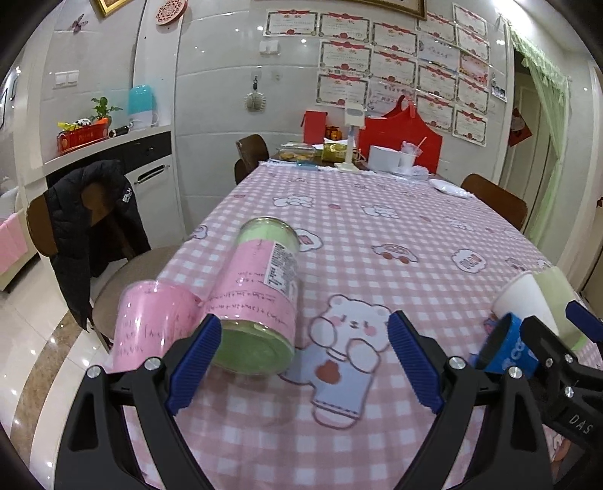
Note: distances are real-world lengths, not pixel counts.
Euclidean distance the spot at (290, 75) to the spot at (154, 346) - 50.2 in
the spot at (121, 273) camera range - 25.8 in
the spot at (300, 196) z-depth - 18.4 in
Distance (the spot at (121, 273), the spot at (300, 196)) - 28.0 in
the spot at (154, 346) z distance from camera - 4.4 in
lens-to-spot at (424, 285) distance - 10.1 in
